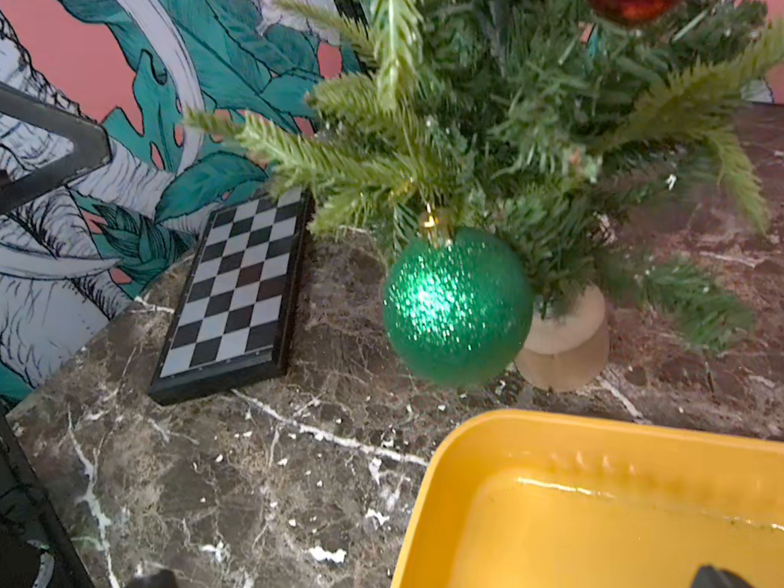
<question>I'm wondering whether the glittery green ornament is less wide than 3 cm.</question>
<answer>no</answer>
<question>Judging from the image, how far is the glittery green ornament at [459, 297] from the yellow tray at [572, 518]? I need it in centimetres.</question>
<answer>22.3 cm</answer>
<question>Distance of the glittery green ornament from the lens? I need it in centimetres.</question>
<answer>17.5 cm</answer>
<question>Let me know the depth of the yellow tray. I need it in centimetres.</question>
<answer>33.6 cm</answer>
